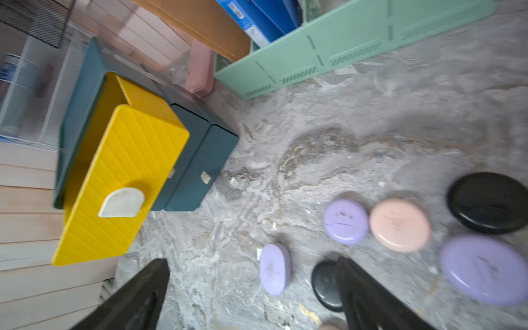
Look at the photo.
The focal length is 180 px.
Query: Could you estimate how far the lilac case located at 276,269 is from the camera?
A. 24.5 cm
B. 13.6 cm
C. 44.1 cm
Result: A
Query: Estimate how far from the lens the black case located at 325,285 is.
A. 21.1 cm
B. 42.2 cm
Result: A
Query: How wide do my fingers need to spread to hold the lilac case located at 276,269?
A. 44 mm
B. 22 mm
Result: A
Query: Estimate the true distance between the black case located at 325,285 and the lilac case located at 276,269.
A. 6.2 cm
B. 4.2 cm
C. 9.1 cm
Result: A
